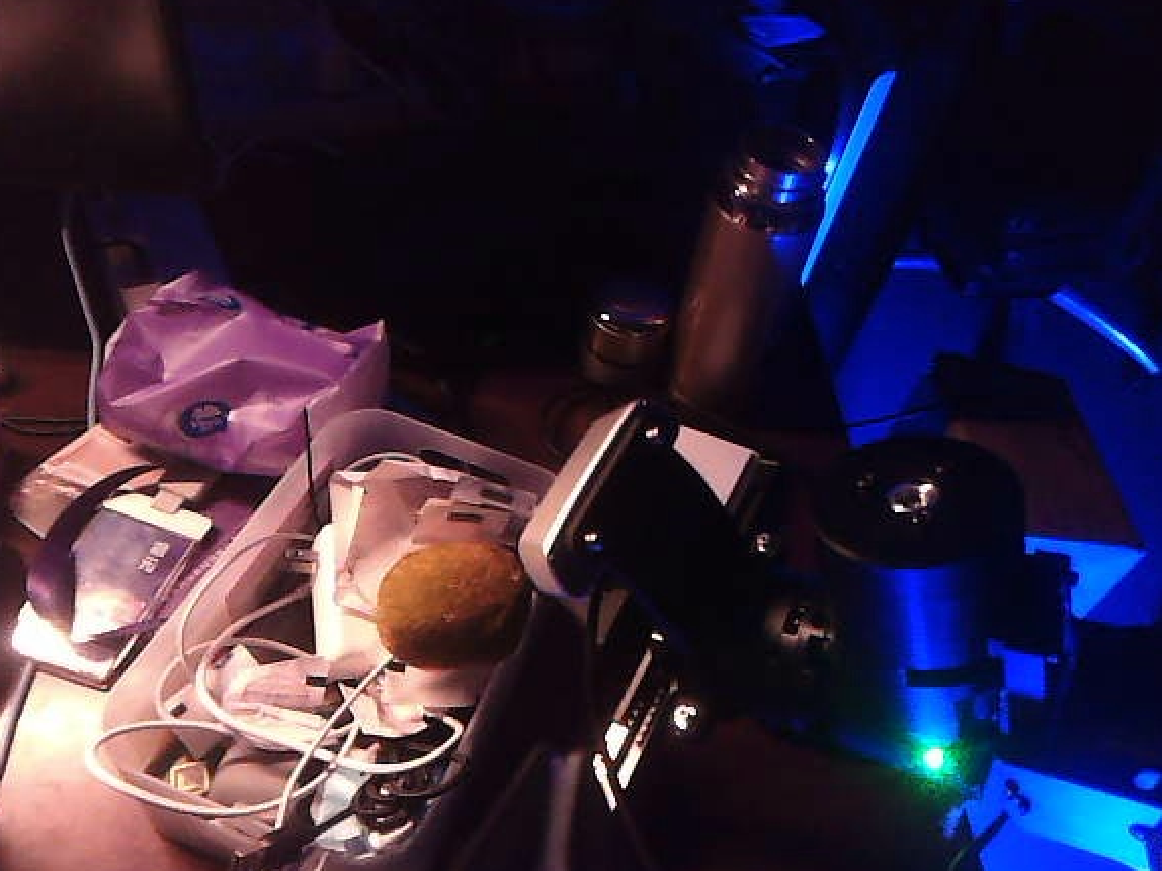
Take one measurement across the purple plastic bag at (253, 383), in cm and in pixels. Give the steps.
Real size ≈ 13.8 cm
Edge pixels: (110, 345), (348, 409)
Size in the image = √((348 - 110)² + (409 - 345)²) = 246 px
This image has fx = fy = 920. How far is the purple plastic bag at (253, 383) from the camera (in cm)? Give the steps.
Distance = focal length · real size / size in the image = 920 · 13.8 / 246 = 51.6 cm
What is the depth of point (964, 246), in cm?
175.4
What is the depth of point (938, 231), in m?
1.823
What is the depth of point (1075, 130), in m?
1.727
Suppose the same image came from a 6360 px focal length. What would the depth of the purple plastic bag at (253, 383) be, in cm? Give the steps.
Distance = focal length · real size / size in the image = 6360 · 13.8 / 246 = 356.8 cm
